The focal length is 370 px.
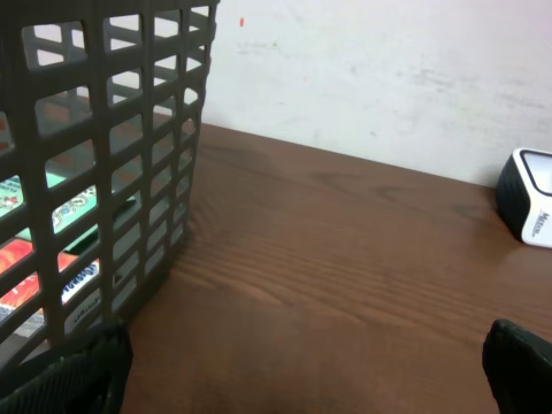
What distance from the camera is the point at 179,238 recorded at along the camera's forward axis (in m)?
0.346

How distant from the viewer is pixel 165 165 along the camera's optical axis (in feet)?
0.790

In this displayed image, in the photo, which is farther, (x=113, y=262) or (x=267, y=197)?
(x=267, y=197)

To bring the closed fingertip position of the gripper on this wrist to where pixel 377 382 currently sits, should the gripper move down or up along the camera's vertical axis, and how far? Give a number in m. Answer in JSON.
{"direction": "down", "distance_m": 0.096}

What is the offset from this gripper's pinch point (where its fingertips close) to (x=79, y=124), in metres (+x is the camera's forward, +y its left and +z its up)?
(0.053, 0.081, 0.065)

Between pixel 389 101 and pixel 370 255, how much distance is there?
27.2cm

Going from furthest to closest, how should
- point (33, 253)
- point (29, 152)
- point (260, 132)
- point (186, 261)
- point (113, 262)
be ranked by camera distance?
1. point (260, 132)
2. point (186, 261)
3. point (113, 262)
4. point (33, 253)
5. point (29, 152)

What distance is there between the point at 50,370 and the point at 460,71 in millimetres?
575

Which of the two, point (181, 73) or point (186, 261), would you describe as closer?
point (181, 73)

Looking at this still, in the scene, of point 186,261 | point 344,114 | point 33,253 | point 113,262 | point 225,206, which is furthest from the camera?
point 344,114

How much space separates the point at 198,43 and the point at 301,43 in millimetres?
351

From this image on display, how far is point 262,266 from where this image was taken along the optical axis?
359 millimetres

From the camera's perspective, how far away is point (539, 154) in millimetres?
476

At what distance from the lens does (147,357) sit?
0.878ft

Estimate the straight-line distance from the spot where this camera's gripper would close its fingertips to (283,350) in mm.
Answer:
203

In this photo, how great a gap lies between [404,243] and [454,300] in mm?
89

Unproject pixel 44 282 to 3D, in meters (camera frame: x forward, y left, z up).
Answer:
(0.160, 0.095, -0.031)

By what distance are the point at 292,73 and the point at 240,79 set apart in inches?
3.24

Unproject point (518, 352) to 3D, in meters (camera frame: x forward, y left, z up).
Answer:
(0.076, -0.052, -0.032)

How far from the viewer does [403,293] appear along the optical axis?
34.9 centimetres

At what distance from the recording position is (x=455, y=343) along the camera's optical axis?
1.004 feet

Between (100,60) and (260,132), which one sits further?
(260,132)

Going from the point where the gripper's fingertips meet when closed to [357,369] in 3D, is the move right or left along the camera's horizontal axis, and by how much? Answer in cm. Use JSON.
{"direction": "right", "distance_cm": 5.5}

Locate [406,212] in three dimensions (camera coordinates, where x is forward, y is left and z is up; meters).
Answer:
(0.474, -0.170, -0.007)

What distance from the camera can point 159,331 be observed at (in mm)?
286

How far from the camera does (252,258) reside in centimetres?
36.6

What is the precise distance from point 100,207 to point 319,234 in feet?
0.870
